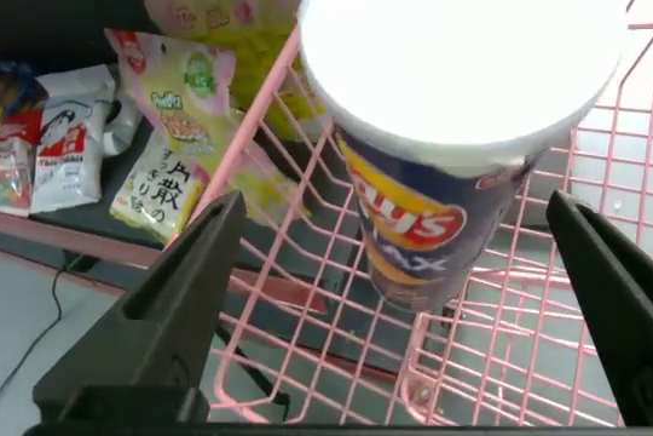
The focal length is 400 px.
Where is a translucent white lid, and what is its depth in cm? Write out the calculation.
Pixel: (455, 79)
Opposite edges: (311, 82), (605, 82)
Span in the image = 605 - 311 = 294 px
True span ≈ 5.8 cm
Distance from the camera = focal length * true span / span in the image = 400 * 5.8 / 294 = 7.9 cm
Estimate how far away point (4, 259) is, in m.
1.225
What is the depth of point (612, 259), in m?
0.090
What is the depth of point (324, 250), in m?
0.409
